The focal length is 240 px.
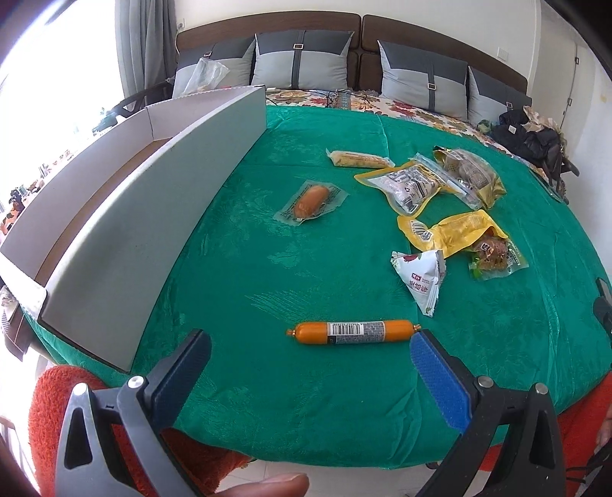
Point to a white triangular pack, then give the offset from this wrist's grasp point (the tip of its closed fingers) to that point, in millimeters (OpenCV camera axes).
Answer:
[421,278], offset (94, -22, 51)

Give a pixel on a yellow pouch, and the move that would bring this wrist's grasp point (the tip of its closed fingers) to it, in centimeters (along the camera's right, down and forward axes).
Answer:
[448, 233], offset (15.1, -6.7, 9.1)

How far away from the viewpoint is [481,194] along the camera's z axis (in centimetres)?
28.1

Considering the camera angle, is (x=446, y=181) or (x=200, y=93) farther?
(x=200, y=93)

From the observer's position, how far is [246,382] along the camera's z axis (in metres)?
0.15

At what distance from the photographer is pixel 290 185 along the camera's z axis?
299mm

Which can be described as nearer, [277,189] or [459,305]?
[459,305]

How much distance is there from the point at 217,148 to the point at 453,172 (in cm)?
35.7

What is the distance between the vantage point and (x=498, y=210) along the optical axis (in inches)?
11.71

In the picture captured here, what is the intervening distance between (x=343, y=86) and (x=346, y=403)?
1.43m

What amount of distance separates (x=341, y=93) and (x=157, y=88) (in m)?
1.34

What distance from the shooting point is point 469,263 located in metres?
0.22

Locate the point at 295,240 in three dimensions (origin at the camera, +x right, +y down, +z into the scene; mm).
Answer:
(-13, -22, 236)

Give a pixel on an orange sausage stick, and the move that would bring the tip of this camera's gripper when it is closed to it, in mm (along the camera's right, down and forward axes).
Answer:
(353, 332), offset (33, 15, 33)

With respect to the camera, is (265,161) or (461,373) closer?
(461,373)

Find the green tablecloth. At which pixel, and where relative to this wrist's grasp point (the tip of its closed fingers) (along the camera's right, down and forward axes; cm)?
[267, 381], offset (-2.9, 5.0, 2.1)

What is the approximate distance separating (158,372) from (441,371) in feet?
0.35

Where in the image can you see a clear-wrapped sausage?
(311, 201)

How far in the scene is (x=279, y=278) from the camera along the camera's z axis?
0.21 metres

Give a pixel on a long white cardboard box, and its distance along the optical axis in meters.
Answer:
[145, 214], 0.158 meters

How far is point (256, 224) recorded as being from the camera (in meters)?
0.25

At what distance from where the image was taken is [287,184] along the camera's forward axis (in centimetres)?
30.1

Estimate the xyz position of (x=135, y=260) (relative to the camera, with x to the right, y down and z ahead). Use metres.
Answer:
(-0.140, -0.002, 0.152)
